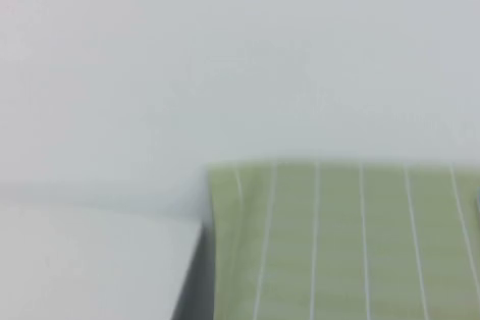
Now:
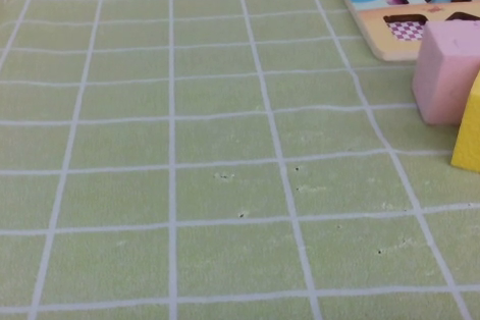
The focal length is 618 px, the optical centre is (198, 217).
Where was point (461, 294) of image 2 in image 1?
out of view
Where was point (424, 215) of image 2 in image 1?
out of view
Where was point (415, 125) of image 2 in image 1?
out of view
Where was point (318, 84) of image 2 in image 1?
out of view
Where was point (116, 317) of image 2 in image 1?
out of view
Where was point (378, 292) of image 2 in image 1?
out of view
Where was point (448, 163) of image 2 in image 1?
out of view
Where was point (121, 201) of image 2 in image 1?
out of view
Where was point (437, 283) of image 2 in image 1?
out of view
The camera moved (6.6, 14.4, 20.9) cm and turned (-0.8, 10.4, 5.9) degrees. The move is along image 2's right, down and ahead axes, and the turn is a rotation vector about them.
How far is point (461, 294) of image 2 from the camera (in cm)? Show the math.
Match in image 1: out of view, so can't triangulate
Estimated depth: about 21.6 cm
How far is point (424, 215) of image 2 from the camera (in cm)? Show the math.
Match in image 1: out of view, so can't triangulate
Estimated depth: about 24.8 cm
